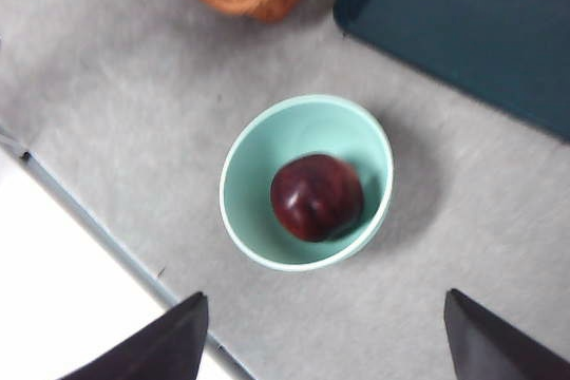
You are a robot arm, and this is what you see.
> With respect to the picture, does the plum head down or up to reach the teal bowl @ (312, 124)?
up
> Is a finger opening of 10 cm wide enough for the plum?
yes
